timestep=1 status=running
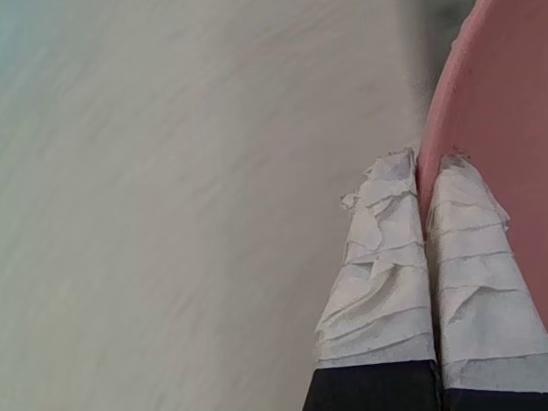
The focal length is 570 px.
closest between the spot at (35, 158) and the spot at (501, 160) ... spot at (501, 160)
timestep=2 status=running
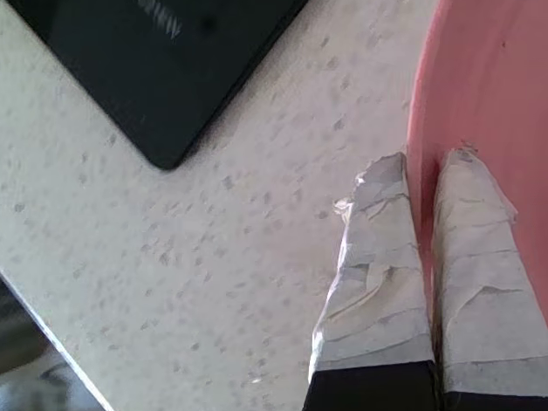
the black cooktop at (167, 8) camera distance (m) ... 0.19
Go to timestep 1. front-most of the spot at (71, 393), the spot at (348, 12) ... spot at (348, 12)
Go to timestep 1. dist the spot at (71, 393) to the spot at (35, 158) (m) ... 0.12
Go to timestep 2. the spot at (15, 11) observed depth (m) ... 0.22
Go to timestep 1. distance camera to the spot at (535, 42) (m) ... 0.14
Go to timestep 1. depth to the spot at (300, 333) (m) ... 0.30
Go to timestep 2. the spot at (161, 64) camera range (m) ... 0.20
